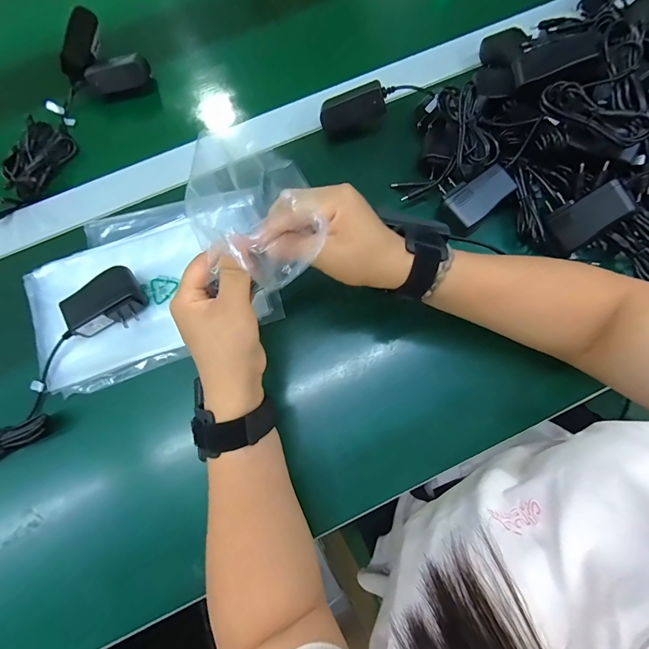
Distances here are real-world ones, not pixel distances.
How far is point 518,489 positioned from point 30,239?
0.534 metres

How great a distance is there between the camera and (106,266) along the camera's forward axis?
0.378 m

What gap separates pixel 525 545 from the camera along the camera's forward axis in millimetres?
207

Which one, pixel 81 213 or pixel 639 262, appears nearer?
pixel 639 262

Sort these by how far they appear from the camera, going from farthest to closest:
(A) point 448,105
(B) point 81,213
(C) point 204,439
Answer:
(B) point 81,213 → (A) point 448,105 → (C) point 204,439

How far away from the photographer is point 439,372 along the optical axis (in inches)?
15.13

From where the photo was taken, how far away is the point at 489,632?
0.164 m

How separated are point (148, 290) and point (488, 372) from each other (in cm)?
36.6

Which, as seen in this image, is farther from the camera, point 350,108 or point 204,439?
point 350,108

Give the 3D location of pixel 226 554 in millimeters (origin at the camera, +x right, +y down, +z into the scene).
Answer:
(-73, 171, 262)

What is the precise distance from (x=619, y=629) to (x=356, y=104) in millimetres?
448

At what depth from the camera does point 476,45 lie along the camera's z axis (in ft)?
1.447

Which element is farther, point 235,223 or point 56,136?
point 56,136

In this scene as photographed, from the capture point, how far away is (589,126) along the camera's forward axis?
325 mm

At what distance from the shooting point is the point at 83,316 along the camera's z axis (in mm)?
348

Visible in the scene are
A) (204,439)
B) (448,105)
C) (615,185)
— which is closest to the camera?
(204,439)

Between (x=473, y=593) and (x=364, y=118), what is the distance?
0.428 m

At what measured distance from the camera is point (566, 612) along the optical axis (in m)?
0.171

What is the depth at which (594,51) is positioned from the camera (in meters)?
0.336

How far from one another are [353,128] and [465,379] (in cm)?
30.7

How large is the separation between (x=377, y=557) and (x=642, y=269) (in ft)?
1.458

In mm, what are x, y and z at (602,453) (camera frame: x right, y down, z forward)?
(164, 76, 206)

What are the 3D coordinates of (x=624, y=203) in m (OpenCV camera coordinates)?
(0.272, -0.110, 0.314)
